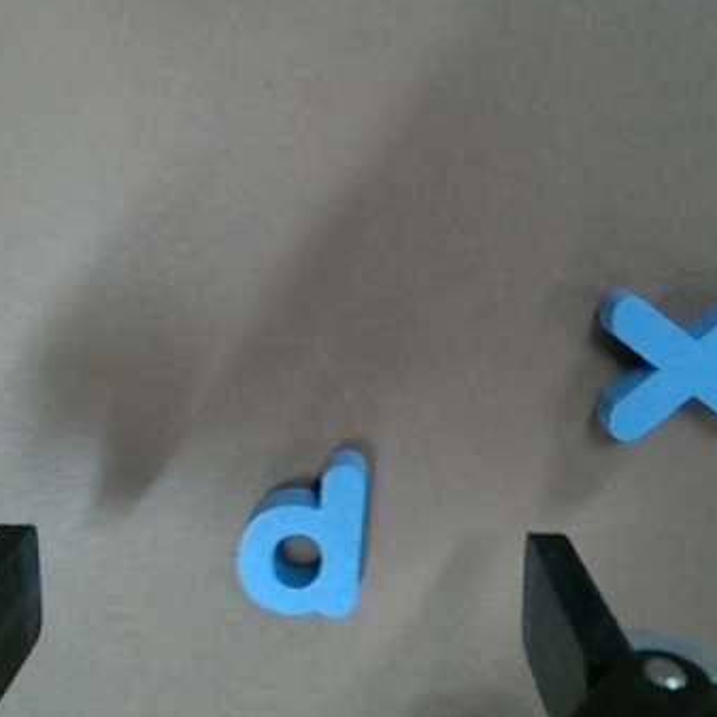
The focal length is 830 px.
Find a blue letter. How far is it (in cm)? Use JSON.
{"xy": [330, 515], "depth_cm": 16.7}
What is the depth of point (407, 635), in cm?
17.9
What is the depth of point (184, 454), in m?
0.173
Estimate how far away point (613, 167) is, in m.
0.164
